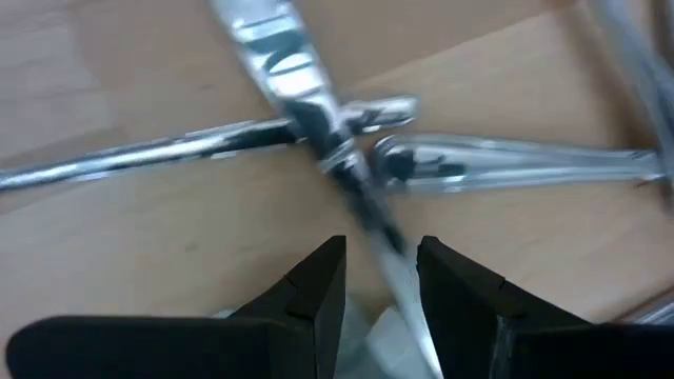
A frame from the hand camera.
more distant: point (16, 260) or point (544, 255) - point (544, 255)
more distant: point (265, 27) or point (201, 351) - point (265, 27)
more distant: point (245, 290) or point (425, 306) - point (245, 290)
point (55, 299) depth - 0.109 m
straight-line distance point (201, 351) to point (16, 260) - 0.111 m
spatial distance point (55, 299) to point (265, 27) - 0.111 m
